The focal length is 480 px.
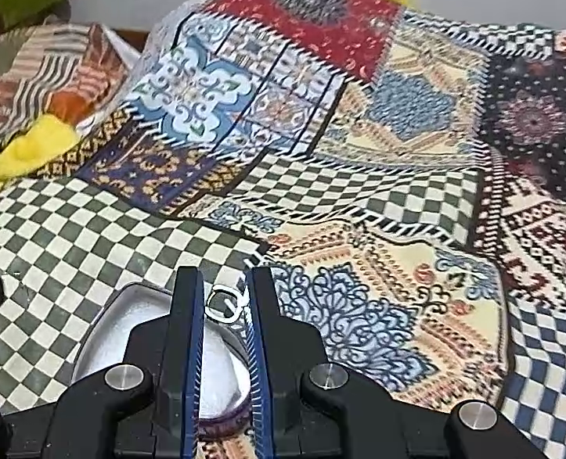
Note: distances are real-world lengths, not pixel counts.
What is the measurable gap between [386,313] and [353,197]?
0.127 meters

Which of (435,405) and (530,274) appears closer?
(435,405)

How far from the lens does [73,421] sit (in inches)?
2.67

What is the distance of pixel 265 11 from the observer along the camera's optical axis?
0.579 metres

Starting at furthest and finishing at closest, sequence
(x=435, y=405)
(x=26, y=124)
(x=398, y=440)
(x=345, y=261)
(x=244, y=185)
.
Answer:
(x=26, y=124) → (x=244, y=185) → (x=345, y=261) → (x=435, y=405) → (x=398, y=440)

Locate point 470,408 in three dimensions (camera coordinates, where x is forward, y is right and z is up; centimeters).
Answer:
(7.5, 3.3, -3.1)

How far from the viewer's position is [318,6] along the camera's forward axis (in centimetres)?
62.6

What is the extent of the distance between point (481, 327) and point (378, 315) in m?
0.066

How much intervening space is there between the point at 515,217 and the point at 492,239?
46 mm

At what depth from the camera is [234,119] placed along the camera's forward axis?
503 millimetres

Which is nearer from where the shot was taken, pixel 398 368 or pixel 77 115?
pixel 398 368

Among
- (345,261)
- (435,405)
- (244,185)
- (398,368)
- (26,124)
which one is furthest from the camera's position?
(26,124)

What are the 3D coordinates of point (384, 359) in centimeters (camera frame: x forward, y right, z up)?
(27.9, 6.2, -7.8)

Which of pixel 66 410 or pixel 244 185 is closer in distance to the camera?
pixel 66 410

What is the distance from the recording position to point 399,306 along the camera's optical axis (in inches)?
12.16

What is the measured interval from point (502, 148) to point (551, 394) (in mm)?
350

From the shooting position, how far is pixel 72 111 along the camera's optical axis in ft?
2.715

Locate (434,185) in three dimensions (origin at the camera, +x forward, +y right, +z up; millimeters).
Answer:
(392, 128, 34)

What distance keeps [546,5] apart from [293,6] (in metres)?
0.935

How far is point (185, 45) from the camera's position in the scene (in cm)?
51.4

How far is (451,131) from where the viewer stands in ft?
1.680

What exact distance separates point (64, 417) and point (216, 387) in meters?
0.191

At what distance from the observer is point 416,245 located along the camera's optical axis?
13.52 inches
